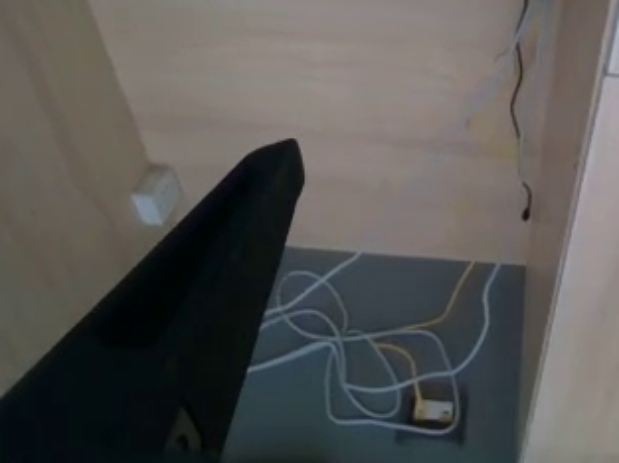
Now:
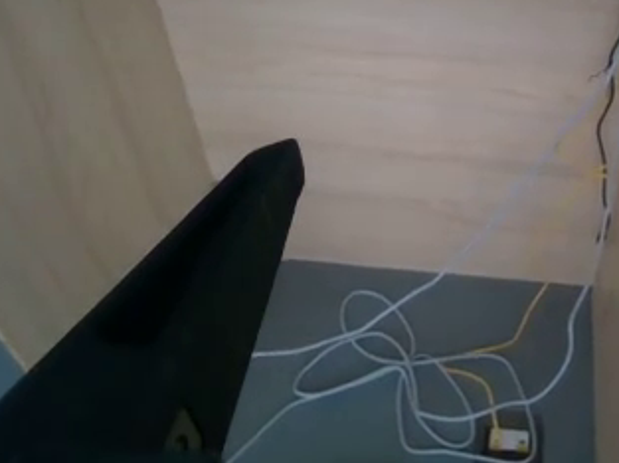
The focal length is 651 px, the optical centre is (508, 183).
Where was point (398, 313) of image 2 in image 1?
[333, 292]
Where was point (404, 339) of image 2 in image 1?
[337, 316]
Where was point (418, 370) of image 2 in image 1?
[348, 346]
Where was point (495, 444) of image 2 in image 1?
[419, 414]
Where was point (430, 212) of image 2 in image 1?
[361, 192]
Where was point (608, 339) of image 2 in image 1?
[526, 311]
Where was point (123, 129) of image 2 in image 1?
[44, 106]
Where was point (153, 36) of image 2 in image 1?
[76, 18]
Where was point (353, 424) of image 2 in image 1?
[281, 396]
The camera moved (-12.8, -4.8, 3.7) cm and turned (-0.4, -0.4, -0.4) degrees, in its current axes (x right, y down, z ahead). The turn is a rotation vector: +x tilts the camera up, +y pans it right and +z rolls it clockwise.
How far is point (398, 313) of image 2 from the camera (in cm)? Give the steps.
In image 1: (333, 292)
Lens distortion: small
Corrected for the turn = (333, 292) rotated by (0.4, 0.4, 0.4) degrees = (337, 286)
Parallax in x = 337 - 398 = -61 px
Pixels from centre = 337 - 508 = -171 px
Depth = (focal length * move right - pixels from centre * move ahead) / parallax = (651 * (-12.8) - (-171) * 3.7) / (-61) = (-8332.8 - (-632.7)) / (-61) = -7700.1 / (-61) = 126.2 cm
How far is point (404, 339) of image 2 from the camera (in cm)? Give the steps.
In image 1: (337, 316)
Lens distortion: small
Corrected for the turn = (337, 316) rotated by (0.4, 0.4, 0.4) degrees = (341, 310)
Parallax in x = 341 - 404 = -63 px
Pixels from centre = 341 - 508 = -167 px
Depth = (focal length * move right - pixels from centre * move ahead) / parallax = (651 * (-12.8) - (-167) * 3.7) / (-63) = (-8332.8 - (-617.9)) / (-63) = -7714.9 / (-63) = 122.5 cm
